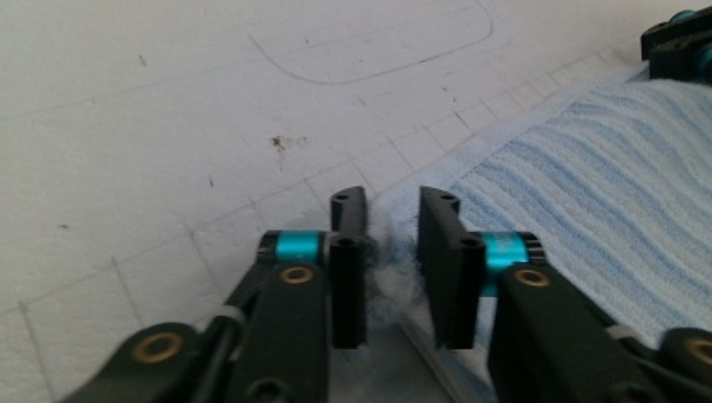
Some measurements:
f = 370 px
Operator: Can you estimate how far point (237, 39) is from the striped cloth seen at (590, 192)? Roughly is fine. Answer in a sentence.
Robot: That's roughly 158 mm.
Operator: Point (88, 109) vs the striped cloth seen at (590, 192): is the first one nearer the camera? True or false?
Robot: true
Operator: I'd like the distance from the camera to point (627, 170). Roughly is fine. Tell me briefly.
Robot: Somewhere near 157 mm.
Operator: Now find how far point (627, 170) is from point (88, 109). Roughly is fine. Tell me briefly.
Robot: Looks like 208 mm.
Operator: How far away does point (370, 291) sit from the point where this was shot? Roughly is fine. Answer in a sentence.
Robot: It's roughly 92 mm from the lens.
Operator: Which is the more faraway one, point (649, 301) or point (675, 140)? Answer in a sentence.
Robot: That would be point (675, 140).
